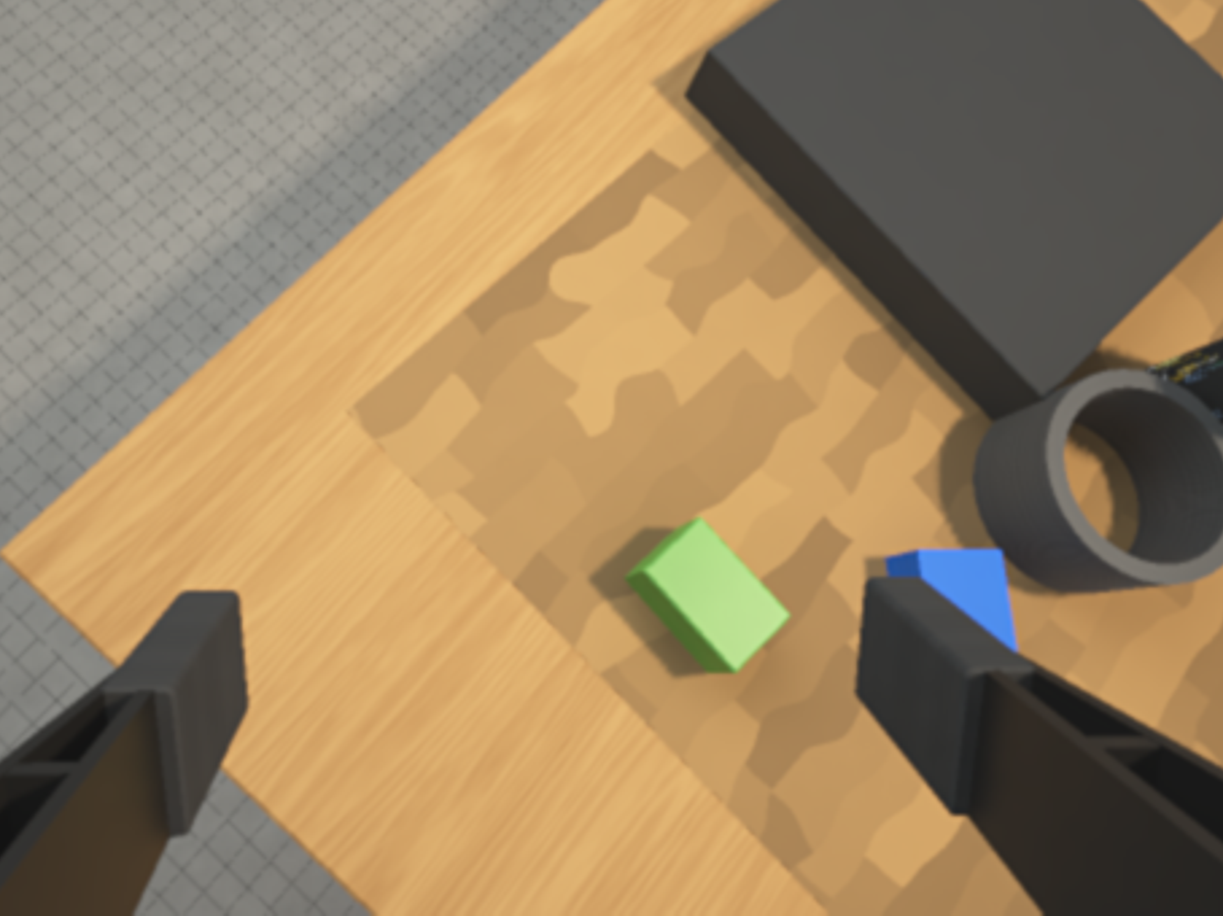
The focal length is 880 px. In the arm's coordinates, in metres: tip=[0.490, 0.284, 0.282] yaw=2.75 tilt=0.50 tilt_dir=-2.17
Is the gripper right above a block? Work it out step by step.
Block: at (707, 596)
Where the gripper would land: (447, 662)
Offset right in the picture ≈ 0.100 m
Offset up in the picture ≈ 0.023 m
Picture right, in the arm's axes = (cos(yaw), sin(yaw)) = (cos(2.75), sin(2.75)) = (-0.924, 0.382)
Picture up, in the arm's axes = (-sin(yaw), cos(yaw)) = (-0.382, -0.924)
Move = offset right · picture right + offset up · picture up = 0.100 · (-0.924, 0.382) + 0.023 · (-0.382, -0.924) = (-0.101, 0.017) m
New position = tip + move = (0.490, 0.284) + (-0.101, 0.017) = (0.389, 0.301) m
Distance to move = √((-0.101)² + 0.017²) = 0.102 m
Lined up (within 0.02 m)? 0.102 ≥ 0.02, so no
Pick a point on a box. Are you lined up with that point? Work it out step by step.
Box: at (987, 146)
Where the gripper would land: (447, 662)
Offset right in the picture ≈ 0.253 m
Offset up in the picture ≈ 0.231 m
Picture right, in the arm's axes = (cos(yaw), sin(yaw)) = (cos(2.75), sin(2.75)) = (-0.924, 0.382)
Picture up, in the arm's axes = (-sin(yaw), cos(yaw)) = (-0.382, -0.924)
Move = offset right · picture right + offset up · picture up = 0.253 · (-0.924, 0.382) + 0.231 · (-0.382, -0.924) = (-0.322, -0.117) m
New position = tip + move = (0.490, 0.284) + (-0.322, -0.117) = (0.168, 0.167) m
Distance to move = √((-0.322)² + (-0.117)²) = 0.343 m
Lined up (within 0.02 m)? 0.343 ≥ 0.02, so no
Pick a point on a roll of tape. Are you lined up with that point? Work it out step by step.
Roll of tape: at (1159, 464)
Where the gripper would land: (447, 662)
Offset right in the picture ≈ 0.326 m
Offset up in the picture ≈ 0.081 m
Picture right, in the arm's axes = (cos(yaw), sin(yaw)) = (cos(2.75), sin(2.75)) = (-0.924, 0.382)
Picture up, in the arm's axes = (-sin(yaw), cos(yaw)) = (-0.382, -0.924)
Move = offset right · picture right + offset up · picture up = 0.326 · (-0.924, 0.382) + 0.081 · (-0.382, -0.924) = (-0.332, 0.050) m
New position = tip + move = (0.490, 0.284) + (-0.332, 0.050) = (0.158, 0.334) m
Distance to move = √((-0.332)² + 0.050²) = 0.336 m
Lined up (within 0.02 m)? 0.336 ≥ 0.02, so no
